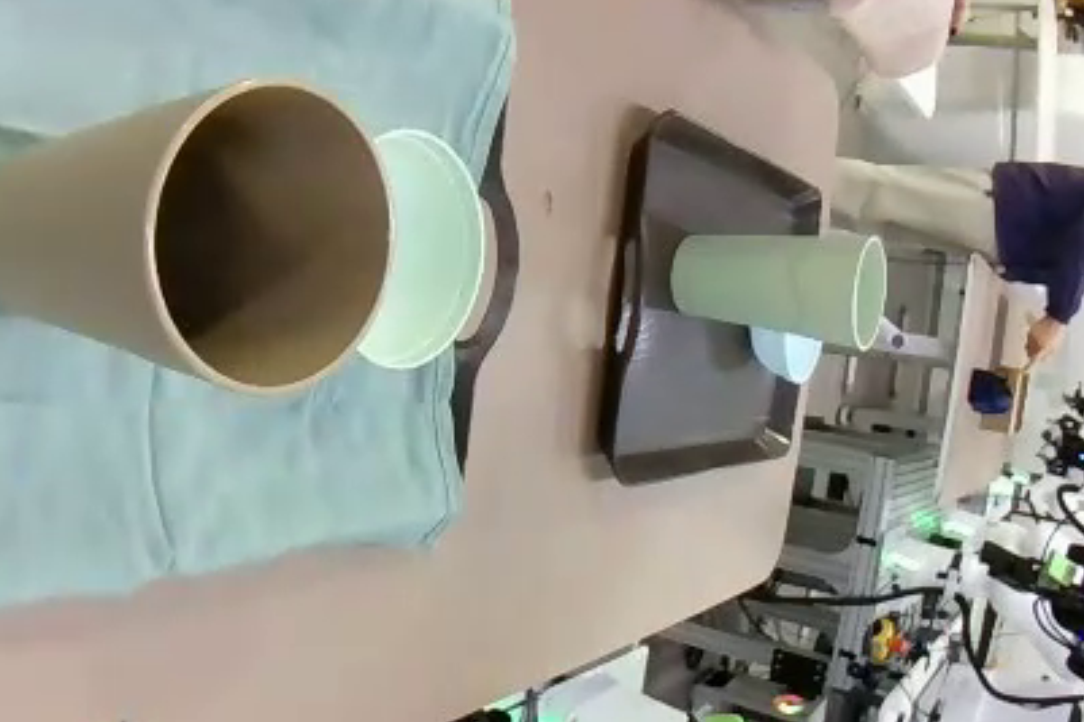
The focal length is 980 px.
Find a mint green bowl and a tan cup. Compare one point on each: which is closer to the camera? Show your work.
Mint green bowl: pixel (436, 277), depth ≈ 48.1 cm
Tan cup: pixel (206, 231), depth ≈ 33.4 cm
Comparison: 33.4 < 48.1
Closer to the camera: tan cup
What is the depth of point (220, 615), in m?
0.48
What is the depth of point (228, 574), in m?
0.48
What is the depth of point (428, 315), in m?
0.48
